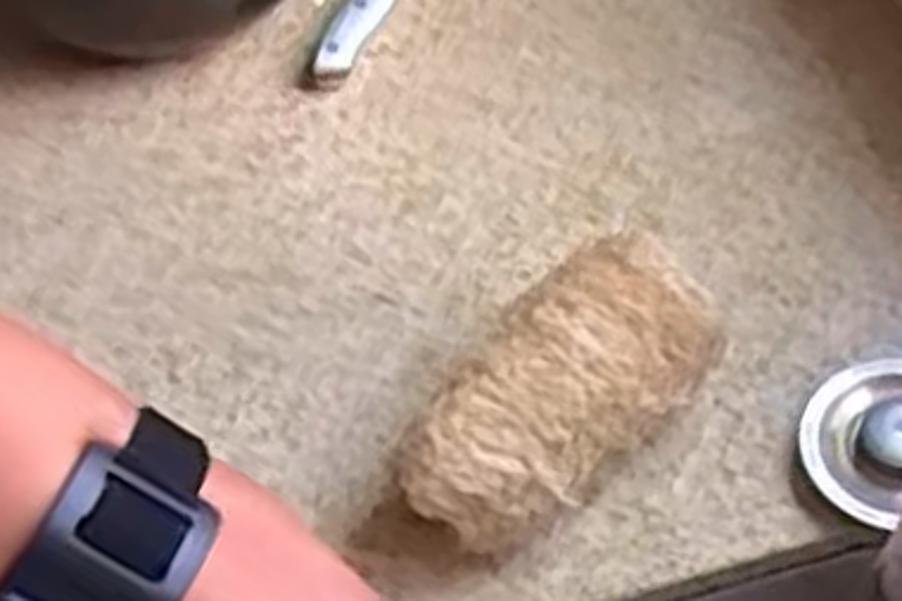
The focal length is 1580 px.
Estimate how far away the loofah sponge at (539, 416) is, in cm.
64.1
